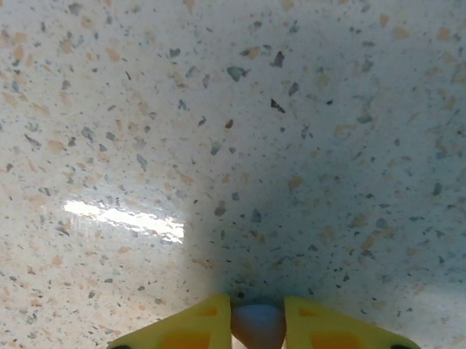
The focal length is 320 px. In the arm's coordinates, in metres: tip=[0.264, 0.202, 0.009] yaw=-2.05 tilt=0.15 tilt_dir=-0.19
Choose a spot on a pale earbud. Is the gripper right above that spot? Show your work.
Pale earbud: at (258, 330)
Going straight down, the gripper lands at: (259, 312)
Error right in the picture ≈ 0.000 m
Error up in the picture ≈ -0.001 m
Picture right, in the arm's axes = (cos(yaw), sin(yaw)) = (cos(-2.05), sin(-2.05)) = (-0.461, -0.887)
Picture up, in the arm's axes = (-sin(yaw), cos(yaw)) = (0.887, -0.461)
Move = error right × picture right + error up × picture up = 0.000 × (-0.461, -0.887) + (-0.001) × (0.887, -0.461) = (-0.001, 0.000) m
Target = tip + move = (0.264, 0.202) + (-0.001, 0.000) = (0.263, 0.202) m
Distance to move = √((-0.001)² + 0.000²) = 0.001 m
Lined up (within 0.02 m)? 0.001 < 0.02, so yes
